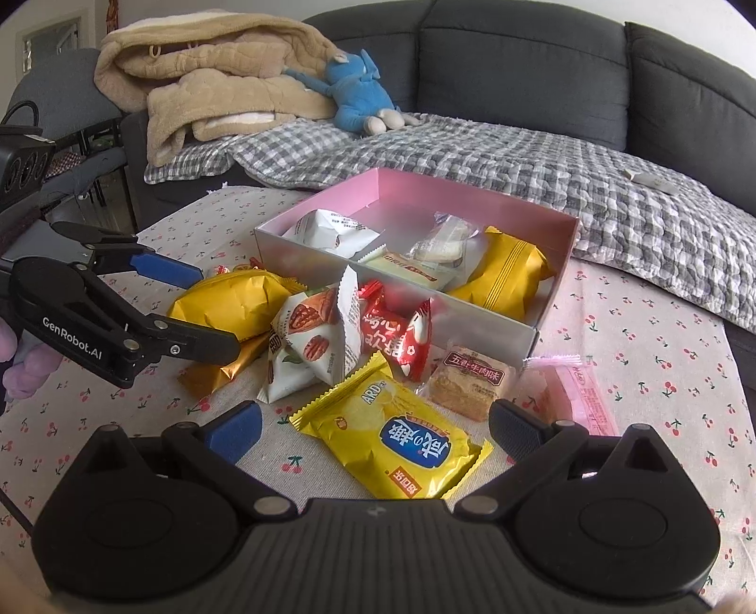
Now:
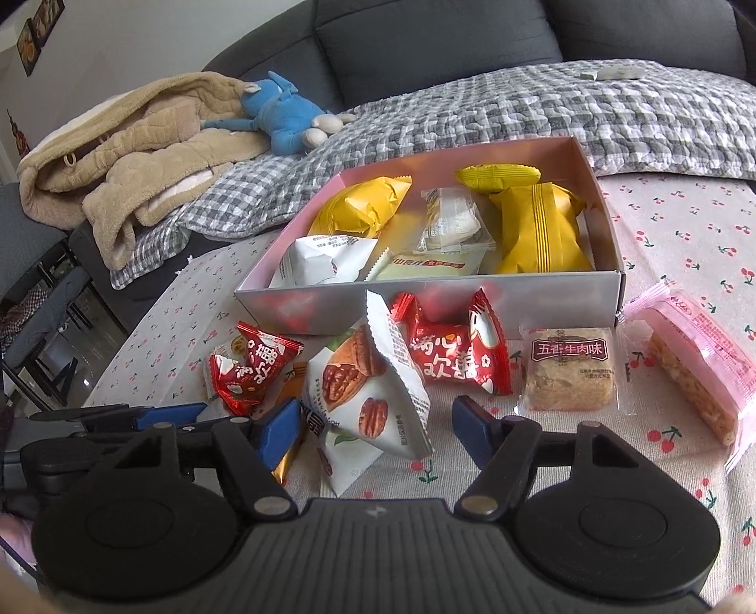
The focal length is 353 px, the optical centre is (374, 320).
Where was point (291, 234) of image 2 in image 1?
[317, 202]
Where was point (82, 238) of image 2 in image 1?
[135, 124]
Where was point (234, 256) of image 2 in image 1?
[263, 199]
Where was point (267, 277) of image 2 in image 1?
[283, 227]
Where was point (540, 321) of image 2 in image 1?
[466, 342]
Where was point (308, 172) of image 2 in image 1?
[355, 155]
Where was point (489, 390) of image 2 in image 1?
[406, 372]
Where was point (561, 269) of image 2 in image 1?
[499, 311]
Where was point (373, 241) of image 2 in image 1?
[376, 234]
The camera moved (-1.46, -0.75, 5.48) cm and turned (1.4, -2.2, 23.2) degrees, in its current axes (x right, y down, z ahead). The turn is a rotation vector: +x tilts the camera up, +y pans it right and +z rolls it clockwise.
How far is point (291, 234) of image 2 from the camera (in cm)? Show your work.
In image 1: (317, 202)
Lens distortion: small
Corrected for the turn = (317, 202) rotated by (-1.4, 2.2, -23.2) degrees = (291, 241)
Disparity in y = 241 − 234 = 7 px, too small to triangulate
Estimated depth ≈ 30.0 cm
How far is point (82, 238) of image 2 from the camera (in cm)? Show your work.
In image 1: (135, 124)
Lens distortion: too large to triangulate
Estimated depth ≈ 69.2 cm
